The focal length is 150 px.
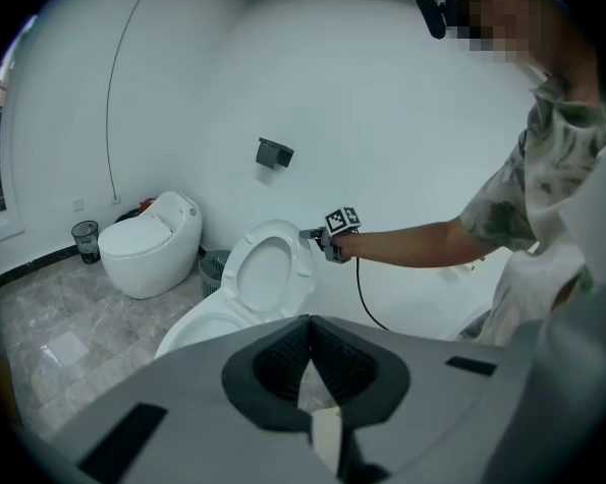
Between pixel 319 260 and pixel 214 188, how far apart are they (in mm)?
956

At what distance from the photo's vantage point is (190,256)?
954mm

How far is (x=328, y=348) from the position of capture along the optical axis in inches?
3.38

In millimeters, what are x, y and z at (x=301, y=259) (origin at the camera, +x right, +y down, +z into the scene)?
(-4, 67, 570)

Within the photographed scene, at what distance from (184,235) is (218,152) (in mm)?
651

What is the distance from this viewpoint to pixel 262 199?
937 mm

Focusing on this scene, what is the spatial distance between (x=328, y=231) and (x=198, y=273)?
1249 millimetres

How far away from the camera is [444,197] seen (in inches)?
22.34

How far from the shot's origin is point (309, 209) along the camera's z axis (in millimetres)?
846

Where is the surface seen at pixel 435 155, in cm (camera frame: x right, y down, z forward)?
(63.1, -41.6, 52.9)

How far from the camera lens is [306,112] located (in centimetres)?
68.9

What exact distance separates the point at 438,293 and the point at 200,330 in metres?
1.236

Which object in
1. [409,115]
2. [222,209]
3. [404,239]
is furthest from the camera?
[222,209]

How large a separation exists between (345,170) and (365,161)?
10.7 centimetres

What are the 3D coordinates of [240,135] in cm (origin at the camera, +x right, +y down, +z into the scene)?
(-42.1, -70.8, 86.4)

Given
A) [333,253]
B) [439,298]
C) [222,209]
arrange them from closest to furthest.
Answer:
[333,253], [439,298], [222,209]

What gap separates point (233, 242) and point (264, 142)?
744mm

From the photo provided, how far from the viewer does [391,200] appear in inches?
26.54

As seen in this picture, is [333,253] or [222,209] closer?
[333,253]

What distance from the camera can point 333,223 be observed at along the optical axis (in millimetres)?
424

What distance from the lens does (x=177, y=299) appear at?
2.914 feet

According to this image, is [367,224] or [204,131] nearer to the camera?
[367,224]

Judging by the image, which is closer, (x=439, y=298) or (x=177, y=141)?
(x=439, y=298)
